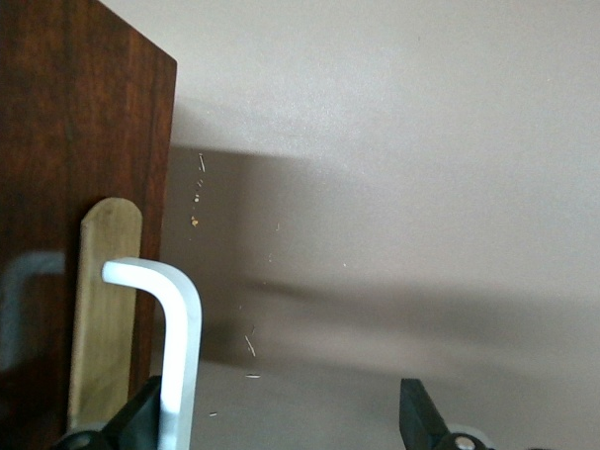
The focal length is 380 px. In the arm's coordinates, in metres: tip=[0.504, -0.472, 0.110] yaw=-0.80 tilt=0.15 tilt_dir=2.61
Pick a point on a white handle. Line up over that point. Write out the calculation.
White handle: at (176, 367)
Where the gripper would land: (321, 304)
Error right in the picture ≈ -0.031 m
Error up in the picture ≈ 0.024 m (measured in the arm's xy plane; from this camera angle, the point appears below the landing spot)
Picture right, in the arm's axes = (cos(yaw), sin(yaw)) = (cos(-0.80), sin(-0.80)) = (0.697, -0.717)
Picture up, in the arm's axes = (-sin(yaw), cos(yaw)) = (0.717, 0.697)
Move = error right · picture right + error up · picture up = -0.031 · (0.697, -0.717) + 0.024 · (0.717, 0.697) = (-0.004, 0.039) m
New position = tip + move = (0.504, -0.472) + (-0.004, 0.039) = (0.500, -0.433) m
Length of the move = √((-0.004)² + 0.039²) = 0.039 m
Lined up before moving (within 0.02 m)? 0.039 ≥ 0.02, so no
